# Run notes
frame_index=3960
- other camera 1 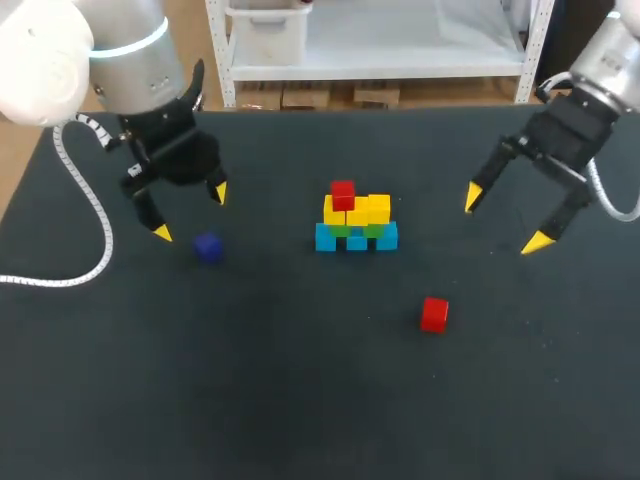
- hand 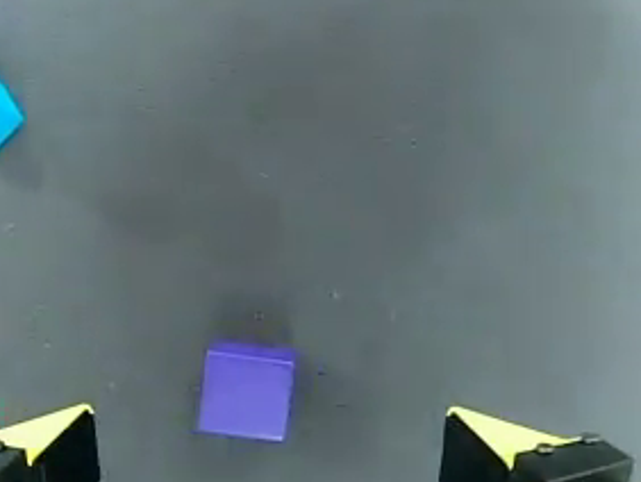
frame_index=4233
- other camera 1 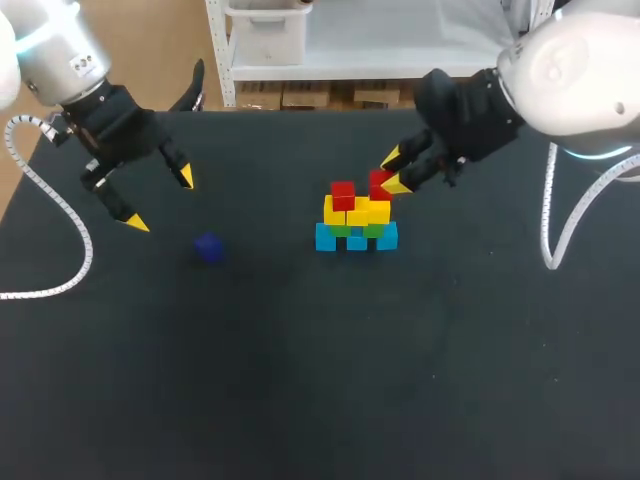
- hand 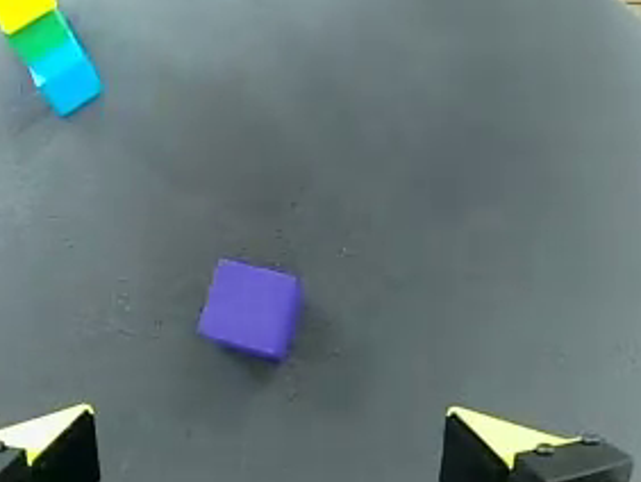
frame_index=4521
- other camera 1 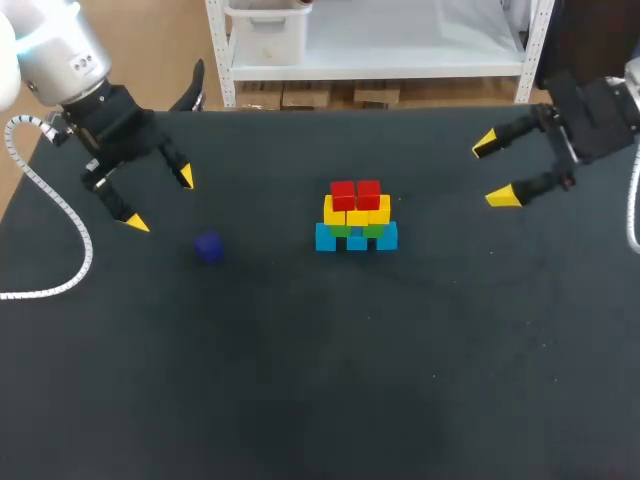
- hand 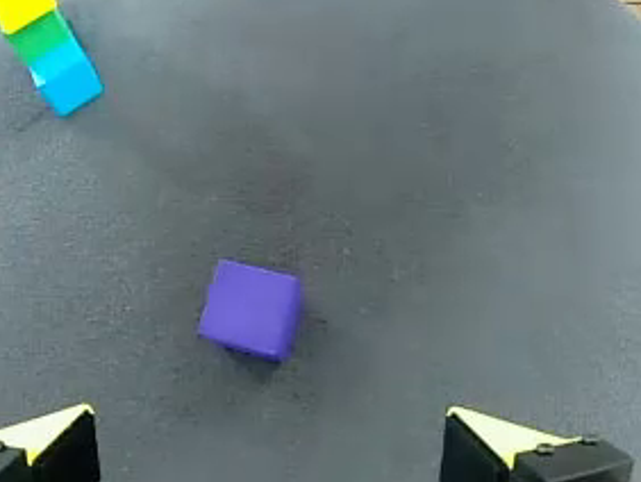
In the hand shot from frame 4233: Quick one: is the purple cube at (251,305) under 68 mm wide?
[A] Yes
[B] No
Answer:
A
